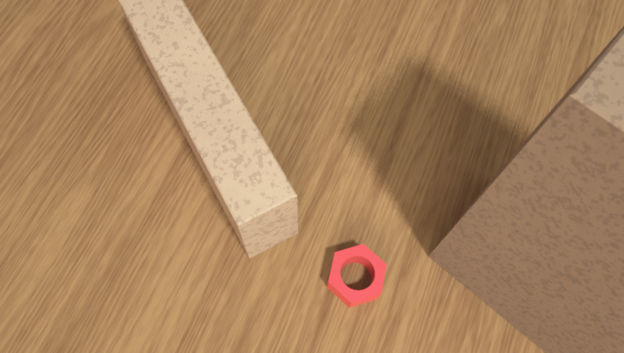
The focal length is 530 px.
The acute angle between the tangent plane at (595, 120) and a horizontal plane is 90 degrees.
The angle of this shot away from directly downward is 23 degrees.
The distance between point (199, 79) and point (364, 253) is 0.114 meters.
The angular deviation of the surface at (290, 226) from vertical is 0 degrees.
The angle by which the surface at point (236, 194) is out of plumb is 90 degrees.
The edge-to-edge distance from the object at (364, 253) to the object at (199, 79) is 0.023 meters.
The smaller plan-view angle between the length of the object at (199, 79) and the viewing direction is 32 degrees.
